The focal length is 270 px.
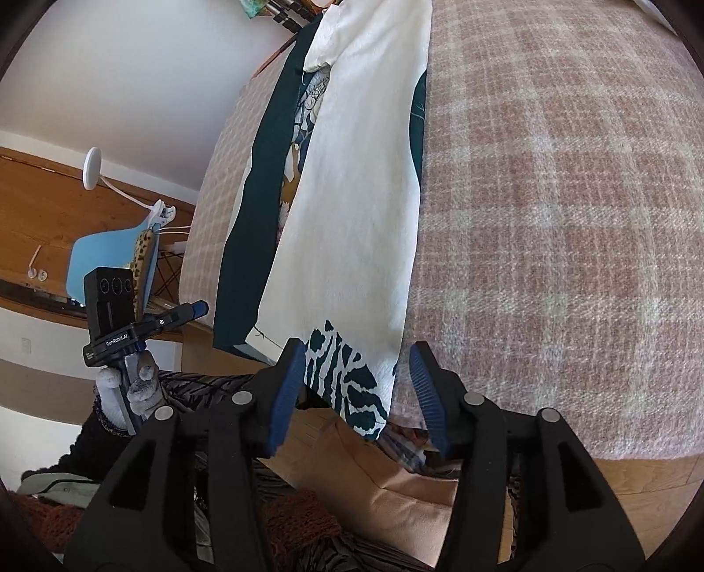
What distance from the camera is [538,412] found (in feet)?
0.212

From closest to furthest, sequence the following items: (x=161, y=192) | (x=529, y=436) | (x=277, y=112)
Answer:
(x=529, y=436)
(x=277, y=112)
(x=161, y=192)

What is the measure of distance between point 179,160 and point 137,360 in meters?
1.322

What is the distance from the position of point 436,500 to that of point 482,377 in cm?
34.7

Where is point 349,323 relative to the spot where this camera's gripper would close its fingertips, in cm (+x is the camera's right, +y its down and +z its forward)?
(-0.4, -1.0, 2.9)

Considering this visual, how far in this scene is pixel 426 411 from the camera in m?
0.088

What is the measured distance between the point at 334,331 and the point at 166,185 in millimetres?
1811

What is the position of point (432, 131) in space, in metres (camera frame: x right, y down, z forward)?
(0.048, -0.090, 0.146)

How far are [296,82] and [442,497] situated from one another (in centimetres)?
62.1

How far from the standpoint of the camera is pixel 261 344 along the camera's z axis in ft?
0.609

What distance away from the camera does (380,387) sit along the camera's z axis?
0.442 ft

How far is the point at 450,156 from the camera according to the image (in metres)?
0.135

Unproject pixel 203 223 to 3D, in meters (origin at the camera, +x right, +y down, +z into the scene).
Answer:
(-0.278, -0.100, 0.437)

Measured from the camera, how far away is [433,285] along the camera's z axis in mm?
130

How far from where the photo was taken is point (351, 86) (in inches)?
7.96

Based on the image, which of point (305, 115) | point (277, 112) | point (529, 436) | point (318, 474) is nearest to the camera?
point (529, 436)

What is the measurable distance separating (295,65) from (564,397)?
1.538ft

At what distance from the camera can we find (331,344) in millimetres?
165

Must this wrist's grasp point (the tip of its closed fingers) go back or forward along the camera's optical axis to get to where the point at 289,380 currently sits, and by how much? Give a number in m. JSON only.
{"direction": "back", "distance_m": 0.038}

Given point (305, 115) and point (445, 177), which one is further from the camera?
point (305, 115)

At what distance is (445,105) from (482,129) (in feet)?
0.116

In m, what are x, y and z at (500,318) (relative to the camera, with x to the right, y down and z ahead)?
(0.064, 0.018, 0.106)

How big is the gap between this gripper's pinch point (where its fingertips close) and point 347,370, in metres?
0.028

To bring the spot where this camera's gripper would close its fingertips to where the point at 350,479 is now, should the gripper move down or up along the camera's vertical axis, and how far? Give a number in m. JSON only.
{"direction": "down", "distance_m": 0.280}

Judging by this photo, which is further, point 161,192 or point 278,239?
point 161,192

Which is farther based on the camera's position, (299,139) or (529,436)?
(299,139)

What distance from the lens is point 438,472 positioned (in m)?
0.364
